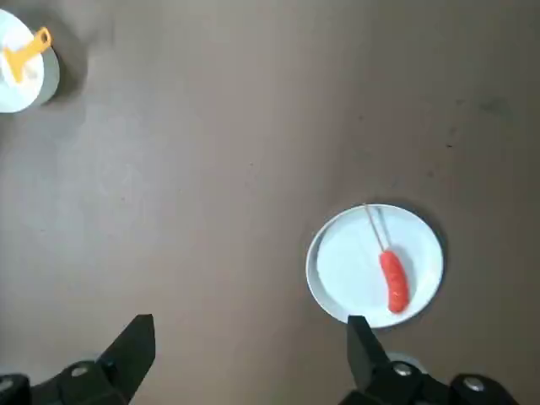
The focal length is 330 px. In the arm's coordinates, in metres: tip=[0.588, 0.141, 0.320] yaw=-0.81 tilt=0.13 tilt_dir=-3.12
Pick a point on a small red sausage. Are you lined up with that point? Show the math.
Small red sausage: at (392, 269)
Where the gripper would land: (285, 196)
Gap right in the picture ≈ 0.145 m
Gap up in the picture ≈ -0.093 m
Picture right, in the arm's axes = (cos(yaw), sin(yaw)) = (cos(-0.81), sin(-0.81)) = (0.689, -0.724)
Picture up, in the arm's axes = (-sin(yaw), cos(yaw)) = (0.724, 0.689)
Move = gap right × picture right + gap up × picture up = 0.145 × (0.689, -0.724) + (-0.093) × (0.724, 0.689) = (0.033, -0.169) m
New position = tip + move = (0.588, 0.141) + (0.033, -0.169) = (0.621, -0.028) m
Distance to move = √(0.033² + (-0.169)²) = 0.172 m
Lined up (within 0.02 m)? 0.172 ≥ 0.02, so no
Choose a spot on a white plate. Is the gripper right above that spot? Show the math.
White plate: at (346, 278)
Where the gripper would land: (285, 196)
Gap right in the picture ≈ 0.088 m
Gap up in the picture ≈ -0.118 m
Picture right, in the arm's axes = (cos(yaw), sin(yaw)) = (cos(-0.81), sin(-0.81)) = (0.689, -0.724)
Picture up, in the arm's axes = (-sin(yaw), cos(yaw)) = (0.724, 0.689)
Move = gap right × picture right + gap up × picture up = 0.088 × (0.689, -0.724) + (-0.118) × (0.724, 0.689) = (-0.025, -0.145) m
New position = tip + move = (0.588, 0.141) + (-0.025, -0.145) = (0.563, -0.004) m
Distance to move = √((-0.025)² + (-0.145)²) = 0.147 m
Lined up (within 0.02 m)? 0.147 ≥ 0.02, so no
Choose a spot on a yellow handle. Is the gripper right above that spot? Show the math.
Yellow handle: at (42, 41)
Where the gripper would land: (285, 196)
Gap right in the picture ≈ -0.281 m
Gap up in the picture ≈ 0.192 m
Picture right, in the arm's axes = (cos(yaw), sin(yaw)) = (cos(-0.81), sin(-0.81)) = (0.689, -0.724)
Picture up, in the arm's axes = (-sin(yaw), cos(yaw)) = (0.724, 0.689)
Move = gap right × picture right + gap up × picture up = -0.281 × (0.689, -0.724) + 0.192 × (0.724, 0.689) = (-0.055, 0.336) m
New position = tip + move = (0.588, 0.141) + (-0.055, 0.336) = (0.533, 0.477) m
Distance to move = √((-0.055)² + 0.336²) = 0.340 m
Lined up (within 0.02 m)? 0.340 ≥ 0.02, so no
